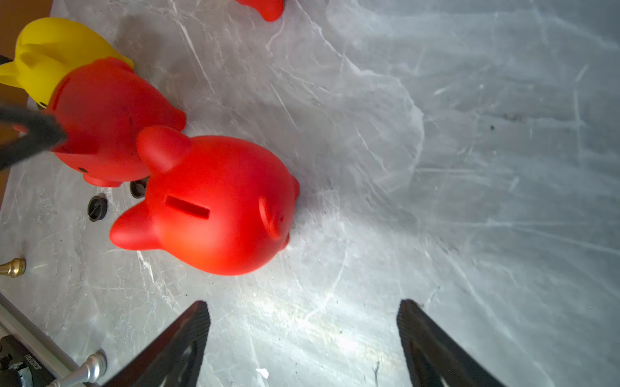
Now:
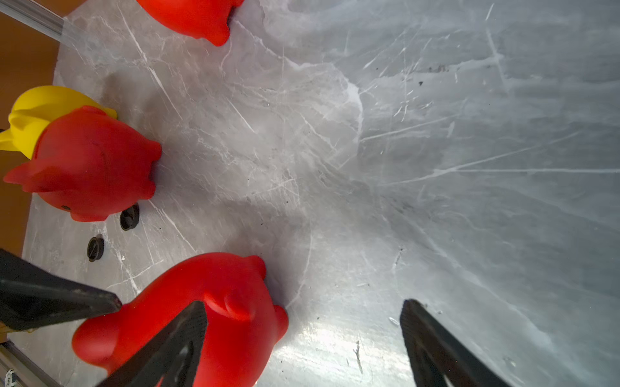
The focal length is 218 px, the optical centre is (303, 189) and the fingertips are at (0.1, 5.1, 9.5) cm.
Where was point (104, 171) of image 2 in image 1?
[129, 138]
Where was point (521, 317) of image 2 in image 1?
[543, 374]
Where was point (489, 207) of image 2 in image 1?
[536, 269]
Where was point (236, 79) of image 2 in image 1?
[285, 65]
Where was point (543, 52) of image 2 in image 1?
out of view
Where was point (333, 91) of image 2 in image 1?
[395, 110]
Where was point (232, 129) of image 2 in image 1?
[272, 120]
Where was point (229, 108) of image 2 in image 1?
[272, 96]
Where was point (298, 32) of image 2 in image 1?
[365, 32]
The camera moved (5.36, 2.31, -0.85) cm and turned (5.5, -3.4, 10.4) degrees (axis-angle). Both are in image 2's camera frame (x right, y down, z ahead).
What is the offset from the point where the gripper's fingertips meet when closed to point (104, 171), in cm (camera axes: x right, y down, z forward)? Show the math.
In image 1: (129, 138)
Lens distortion: small
Corrected for the turn = (129, 138) rotated by (-5.5, 3.4, -10.4) degrees = (147, 190)
Parallax in x = 147 - 104 = 43 px
Pixels from centre = 147 - 303 = -156 px
Depth = (focal length · move right - pixels from centre · move ahead) / parallax = (218 · 5.36 - (-156) · (-0.85)) / 43 = (1168.48 - 132.6) / 43 = 1035.88 / 43 = 24.1 cm
Right of the camera = (x - centre x) · depth / focal length = (104 - 303) · 24.1 / 218 = -22.0 cm
Down from the camera = (y - centre y) · depth / focal length = (171 - 189) · 24.1 / 218 = -2.0 cm
From the fingertips = (right, down, depth) - fingertips = (-22.0, -2.0, 24.1) - (0.1, 5.1, 9.5) = (-22.1, -7.1, 14.6) cm
Between the fingers? no
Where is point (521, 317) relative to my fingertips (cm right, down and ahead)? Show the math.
In image 1: (543, 374)
Lens distortion: small
Corrected for the turn = (543, 374) rotated by (-5.5, 3.4, -10.4) degrees = (635, 373)
Parallax in x = 635 - 521 = 114 px
Pixels from centre = 635 - 303 = 332 px
Depth = (focal length · move right - pixels from centre · move ahead) / parallax = (218 · 5.36 - 332 · (-0.85)) / 114 = (1168.48 - (-282.2)) / 114 = 1450.68 / 114 = 12.7 cm
Right of the camera ≈ 12.8 cm
Down from the camera ≈ 7.0 cm
From the fingertips = (right, down, depth) - fingertips = (12.8, 7.0, 12.7) - (0.1, 5.1, 9.5) = (12.7, 1.9, 3.2) cm
Between the fingers? no
